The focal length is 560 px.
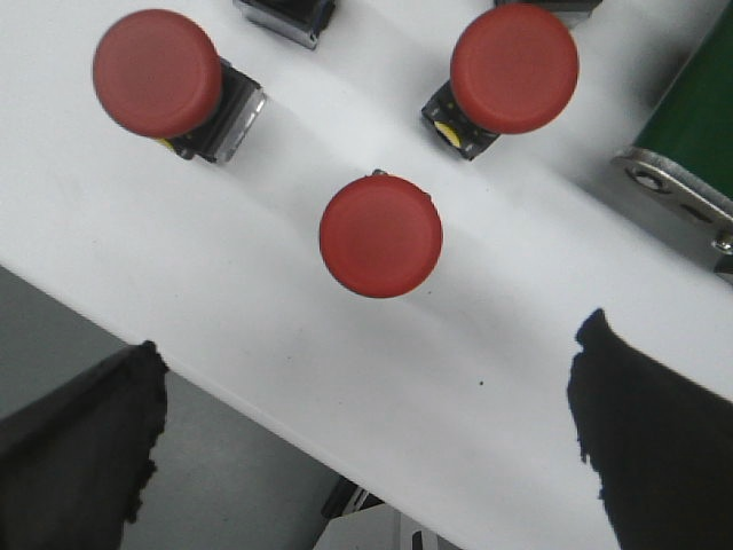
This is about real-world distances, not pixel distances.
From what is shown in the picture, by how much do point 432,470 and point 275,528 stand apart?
3.211ft

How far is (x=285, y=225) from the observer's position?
244 millimetres

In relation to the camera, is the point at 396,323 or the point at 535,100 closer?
the point at 535,100

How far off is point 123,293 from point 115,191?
0.145 ft

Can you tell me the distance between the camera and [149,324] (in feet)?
0.807

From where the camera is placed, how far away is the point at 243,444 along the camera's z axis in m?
1.089

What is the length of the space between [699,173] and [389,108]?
12.0cm

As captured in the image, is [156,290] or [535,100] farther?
[156,290]

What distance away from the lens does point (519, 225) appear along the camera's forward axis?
24.4 centimetres

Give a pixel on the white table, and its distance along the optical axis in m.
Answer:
(480,331), 0.247 m

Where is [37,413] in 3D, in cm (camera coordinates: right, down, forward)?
(-4.4, 2.2, 7.5)

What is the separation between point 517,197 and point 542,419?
0.099 meters

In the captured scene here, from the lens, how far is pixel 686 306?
0.808 feet

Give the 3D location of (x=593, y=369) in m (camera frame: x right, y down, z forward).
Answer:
(0.041, 0.022, 0.102)

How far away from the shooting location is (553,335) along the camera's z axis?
24.7 cm

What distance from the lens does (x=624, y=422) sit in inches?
3.53

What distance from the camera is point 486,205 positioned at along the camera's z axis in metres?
0.244

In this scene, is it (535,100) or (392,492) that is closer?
(535,100)
